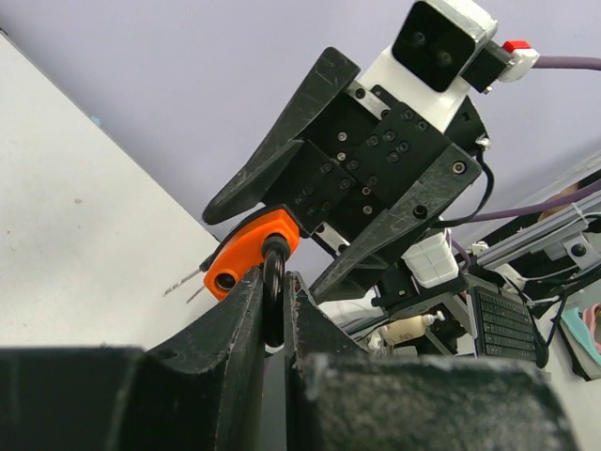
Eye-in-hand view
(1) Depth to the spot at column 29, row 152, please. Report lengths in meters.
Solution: Looks like 0.683 m.
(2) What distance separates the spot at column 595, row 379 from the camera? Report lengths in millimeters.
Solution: Somewhere near 2237 mm.
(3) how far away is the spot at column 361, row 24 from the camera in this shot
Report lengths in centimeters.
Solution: Looks like 69.8 cm.
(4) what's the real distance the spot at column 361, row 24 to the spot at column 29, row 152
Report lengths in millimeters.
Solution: It comes to 610 mm.
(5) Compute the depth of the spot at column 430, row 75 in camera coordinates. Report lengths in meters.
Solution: It's 0.237 m away.
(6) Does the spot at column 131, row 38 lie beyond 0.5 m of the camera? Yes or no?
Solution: yes
